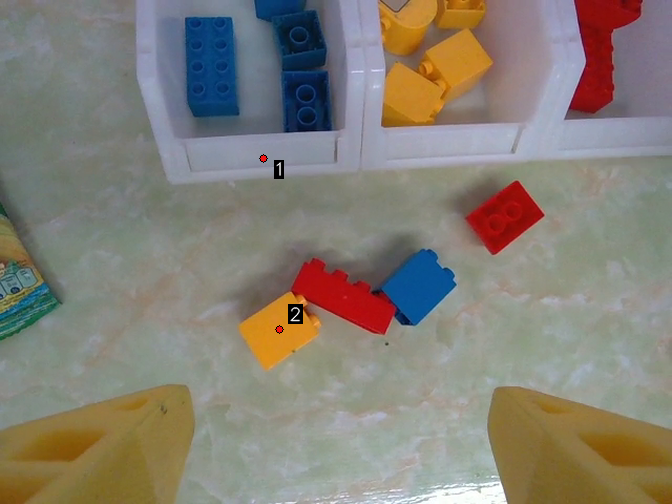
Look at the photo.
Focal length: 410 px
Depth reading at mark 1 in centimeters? approx. 25.4 cm
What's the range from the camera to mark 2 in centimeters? approx. 24.5 cm
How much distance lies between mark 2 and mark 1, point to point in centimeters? approx. 10.5 cm
